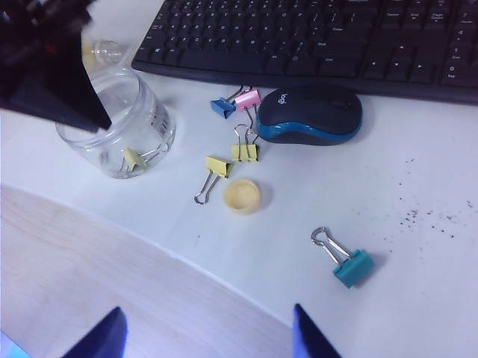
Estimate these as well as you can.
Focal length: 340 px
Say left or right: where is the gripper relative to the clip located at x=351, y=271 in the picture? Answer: left
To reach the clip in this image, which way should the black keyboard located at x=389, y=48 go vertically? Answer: down
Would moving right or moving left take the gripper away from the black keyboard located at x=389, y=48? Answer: left
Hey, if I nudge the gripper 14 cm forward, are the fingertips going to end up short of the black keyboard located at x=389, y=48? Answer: Yes.
